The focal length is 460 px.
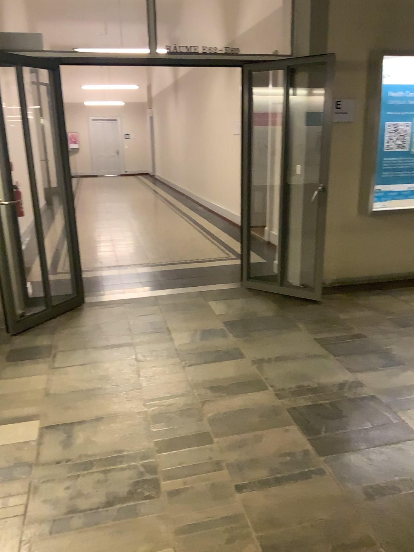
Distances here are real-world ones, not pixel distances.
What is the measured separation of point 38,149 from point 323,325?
2.89 meters

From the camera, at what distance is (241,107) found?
422 centimetres

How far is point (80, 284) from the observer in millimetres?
4254

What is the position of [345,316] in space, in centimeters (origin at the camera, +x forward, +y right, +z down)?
(391, 118, 40)

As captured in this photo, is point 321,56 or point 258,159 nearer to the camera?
point 321,56

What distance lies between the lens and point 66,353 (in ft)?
10.8

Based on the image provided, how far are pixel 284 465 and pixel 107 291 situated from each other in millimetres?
2762

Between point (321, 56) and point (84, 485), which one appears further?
point (321, 56)

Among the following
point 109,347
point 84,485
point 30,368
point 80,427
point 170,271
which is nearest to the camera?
point 84,485

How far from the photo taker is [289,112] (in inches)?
163

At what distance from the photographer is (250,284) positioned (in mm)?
4609

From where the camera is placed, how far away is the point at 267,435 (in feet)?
7.79

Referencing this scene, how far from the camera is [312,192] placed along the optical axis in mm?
4457

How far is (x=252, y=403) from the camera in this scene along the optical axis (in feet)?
8.75

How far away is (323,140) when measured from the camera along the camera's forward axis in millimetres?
4367

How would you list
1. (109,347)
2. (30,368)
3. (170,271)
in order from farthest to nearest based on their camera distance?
(170,271) > (109,347) > (30,368)

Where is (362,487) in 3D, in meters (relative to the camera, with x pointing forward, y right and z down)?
(2.02, 0.69, 0.95)

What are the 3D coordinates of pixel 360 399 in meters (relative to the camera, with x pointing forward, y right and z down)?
(2.69, 0.90, 0.76)

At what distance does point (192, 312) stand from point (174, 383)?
1154mm

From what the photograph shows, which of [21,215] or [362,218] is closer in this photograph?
[21,215]

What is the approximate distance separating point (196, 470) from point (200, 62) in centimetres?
350

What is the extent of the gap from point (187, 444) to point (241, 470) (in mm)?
325

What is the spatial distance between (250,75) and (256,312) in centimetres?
217
